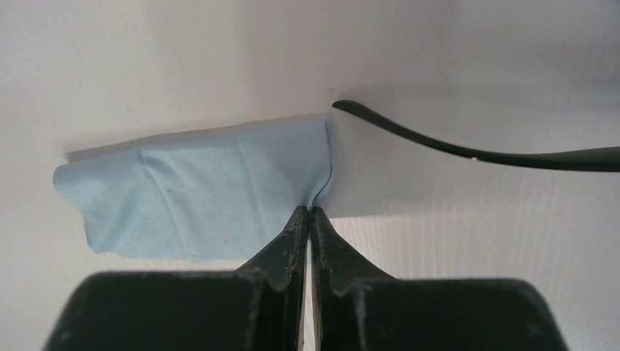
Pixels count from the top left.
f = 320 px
Tell me the distance between the camera and the spot at pixel (433, 34). Round it.
Answer: 4 in.
Relative to the camera, is the spot at pixel (401, 32) nearer than the spot at pixel (354, 238)?
Answer: Yes.
depth from camera for the spot at pixel (340, 31)
Round it.
Answer: 5 in.
